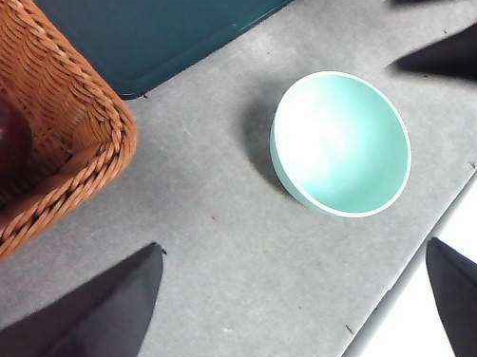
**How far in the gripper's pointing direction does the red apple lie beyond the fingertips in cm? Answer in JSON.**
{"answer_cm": 13}

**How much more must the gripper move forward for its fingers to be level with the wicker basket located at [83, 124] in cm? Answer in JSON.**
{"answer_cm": 16}

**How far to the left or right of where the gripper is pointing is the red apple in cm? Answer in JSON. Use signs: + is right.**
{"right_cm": -16}

